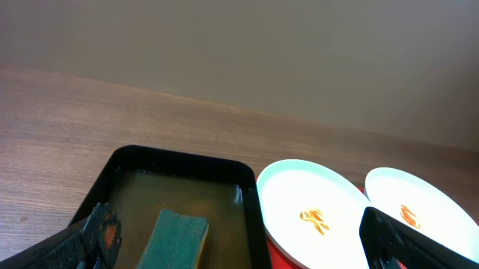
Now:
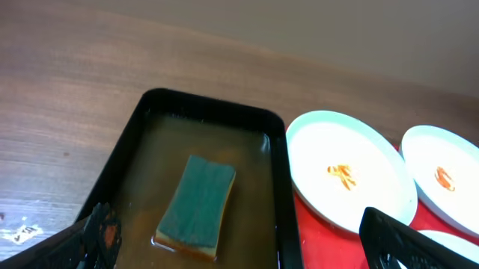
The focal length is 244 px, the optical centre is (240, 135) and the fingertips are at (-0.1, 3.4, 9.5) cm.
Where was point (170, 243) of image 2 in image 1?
out of view
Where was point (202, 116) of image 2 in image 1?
[174, 171]
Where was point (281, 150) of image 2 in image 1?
[253, 200]
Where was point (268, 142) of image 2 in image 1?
[240, 193]
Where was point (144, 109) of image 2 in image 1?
[114, 166]
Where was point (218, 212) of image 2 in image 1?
[191, 268]
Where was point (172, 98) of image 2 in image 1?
[143, 154]
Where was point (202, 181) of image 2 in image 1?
[173, 235]
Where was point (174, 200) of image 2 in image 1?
[143, 258]
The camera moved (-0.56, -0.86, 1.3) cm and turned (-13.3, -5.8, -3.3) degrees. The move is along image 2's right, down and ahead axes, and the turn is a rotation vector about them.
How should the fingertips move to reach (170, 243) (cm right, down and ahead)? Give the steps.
Match in image 1: out of view, so can't triangulate
Estimated depth: about 21.1 cm
Right of the camera: about -6.2 cm
Down from the camera: about 9.4 cm
Offset = (right, down, depth) - fingertips = (-6.2, 9.4, 21.1) - (-0.1, 3.4, 9.5) = (-6.1, 6.0, 11.6) cm
Between the fingers? no
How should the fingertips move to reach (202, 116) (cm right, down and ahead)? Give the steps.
Match in image 1: (174, 171)
Lens distortion: small
With the camera's turn undone = (174, 171) rotated by (13.3, 5.8, 3.3) degrees = (200, 111)
Disparity in y = 111 - 116 = -5 px, too small to triangulate
Estimated depth: about 33.7 cm
Right of the camera = (x - centre x) * depth / focal length = (202 - 240) * 33.7 / 244 = -5.2 cm
Down from the camera = (y - centre y) * depth / focal length = (116 - 135) * 33.7 / 244 = -2.6 cm
Offset = (right, down, depth) - fingertips = (-5.2, -2.6, 33.7) - (-0.1, 3.4, 9.5) = (-5.1, -6.0, 24.2) cm
Between the fingers? no
